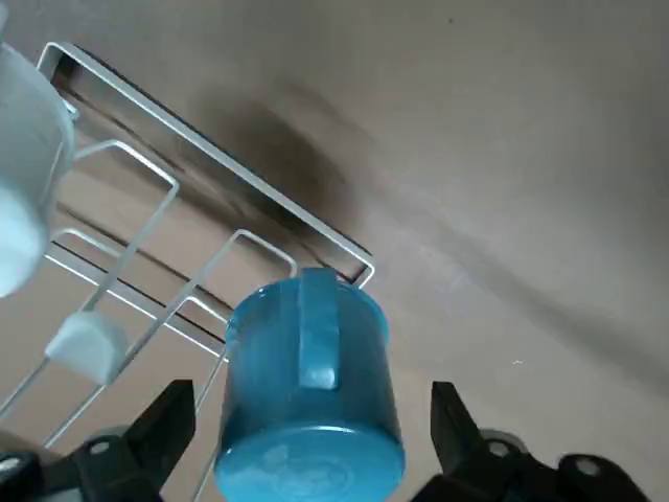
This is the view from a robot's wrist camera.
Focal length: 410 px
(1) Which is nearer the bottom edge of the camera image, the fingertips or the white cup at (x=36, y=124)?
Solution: the fingertips
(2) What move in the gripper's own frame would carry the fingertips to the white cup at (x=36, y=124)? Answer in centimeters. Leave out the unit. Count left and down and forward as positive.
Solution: (9.3, -9.7, -0.9)
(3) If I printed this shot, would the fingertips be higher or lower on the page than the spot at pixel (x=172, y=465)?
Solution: higher
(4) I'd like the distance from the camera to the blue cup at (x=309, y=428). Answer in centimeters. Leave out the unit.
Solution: 12.1
